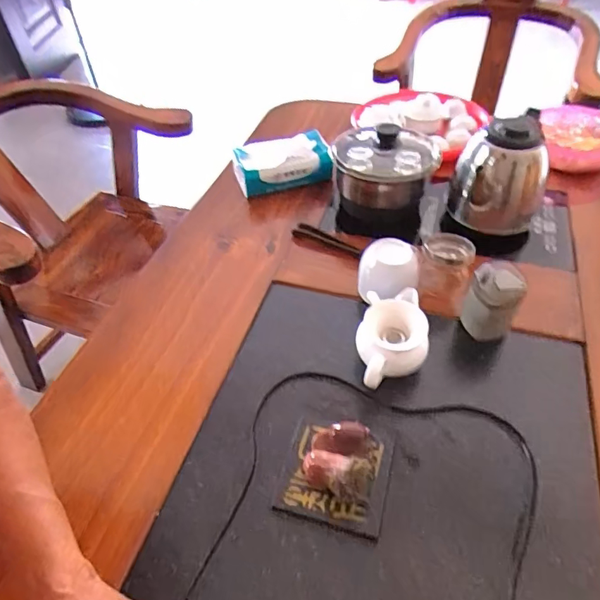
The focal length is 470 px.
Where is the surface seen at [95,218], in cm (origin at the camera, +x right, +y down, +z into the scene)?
(-59.3, -23.7, 136.0)

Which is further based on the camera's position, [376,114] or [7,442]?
[376,114]

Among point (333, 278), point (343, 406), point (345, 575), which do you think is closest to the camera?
point (345, 575)

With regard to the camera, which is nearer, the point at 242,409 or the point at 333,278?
the point at 242,409

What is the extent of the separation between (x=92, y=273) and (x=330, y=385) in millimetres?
928

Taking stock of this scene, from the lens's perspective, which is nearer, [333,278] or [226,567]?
[226,567]

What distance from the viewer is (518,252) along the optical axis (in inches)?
27.09

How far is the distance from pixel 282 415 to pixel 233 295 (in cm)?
20.7

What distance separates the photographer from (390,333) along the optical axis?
54.7cm

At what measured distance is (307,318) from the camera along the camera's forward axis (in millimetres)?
615

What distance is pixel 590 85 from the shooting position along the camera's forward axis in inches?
51.19

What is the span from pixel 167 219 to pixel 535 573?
118.8cm

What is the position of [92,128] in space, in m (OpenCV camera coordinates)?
(-1.096, -0.909, 2.484)

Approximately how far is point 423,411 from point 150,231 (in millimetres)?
1043

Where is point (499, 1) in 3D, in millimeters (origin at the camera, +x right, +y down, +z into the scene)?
(640, -957, 1506)

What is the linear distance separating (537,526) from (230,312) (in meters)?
0.422

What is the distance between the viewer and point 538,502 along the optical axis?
43.8cm

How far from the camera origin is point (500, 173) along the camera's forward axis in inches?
26.77

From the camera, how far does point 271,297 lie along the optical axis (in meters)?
0.647

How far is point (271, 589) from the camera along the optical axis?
0.407 metres

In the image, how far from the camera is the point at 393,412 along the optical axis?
0.517 meters

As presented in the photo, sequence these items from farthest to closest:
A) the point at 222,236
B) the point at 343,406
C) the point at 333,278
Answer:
the point at 222,236, the point at 333,278, the point at 343,406

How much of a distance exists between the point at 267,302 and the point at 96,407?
0.805ft
